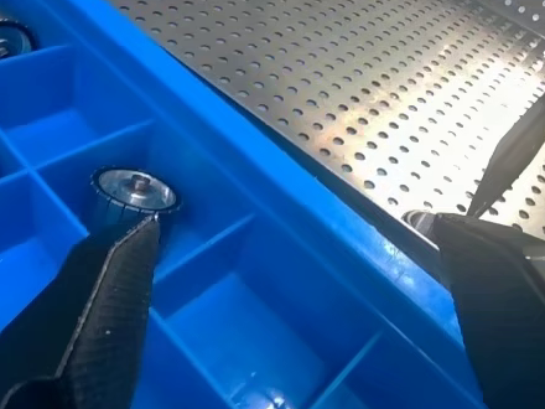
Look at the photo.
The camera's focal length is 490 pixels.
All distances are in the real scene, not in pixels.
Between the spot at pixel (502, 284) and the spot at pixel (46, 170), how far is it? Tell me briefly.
Estimated: 134 mm.
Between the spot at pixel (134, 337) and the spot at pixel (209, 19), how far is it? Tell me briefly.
Estimated: 275 mm.
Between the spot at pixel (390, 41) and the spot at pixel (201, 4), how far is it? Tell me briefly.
Estimated: 149 mm.
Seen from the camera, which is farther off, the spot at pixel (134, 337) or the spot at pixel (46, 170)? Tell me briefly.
The spot at pixel (46, 170) sits farther back.
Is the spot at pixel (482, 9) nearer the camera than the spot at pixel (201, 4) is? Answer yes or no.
no
